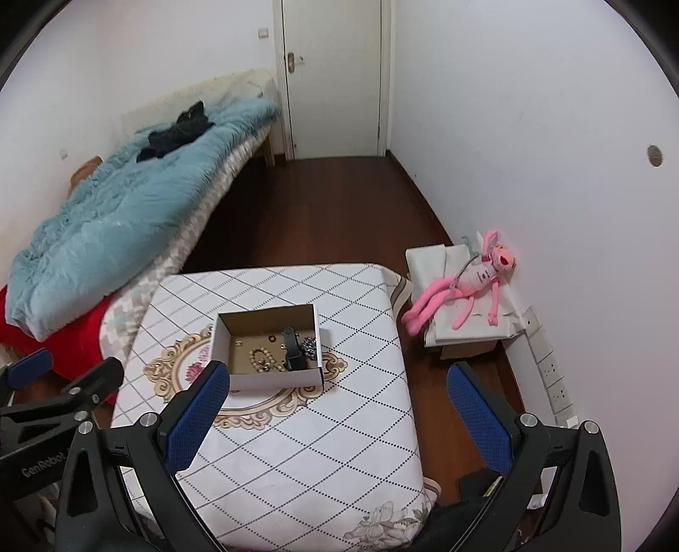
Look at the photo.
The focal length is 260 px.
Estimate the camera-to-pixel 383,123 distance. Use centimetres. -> 191.3 cm
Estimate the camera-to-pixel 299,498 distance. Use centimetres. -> 27.5 cm
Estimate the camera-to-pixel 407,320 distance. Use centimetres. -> 77.8 cm
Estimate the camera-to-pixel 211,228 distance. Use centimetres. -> 144.4 cm
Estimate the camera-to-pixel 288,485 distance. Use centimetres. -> 28.8 cm
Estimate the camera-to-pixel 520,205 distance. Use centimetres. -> 64.0 cm
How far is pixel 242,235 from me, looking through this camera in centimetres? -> 138.4 cm
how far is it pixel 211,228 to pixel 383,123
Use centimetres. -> 164.2 cm
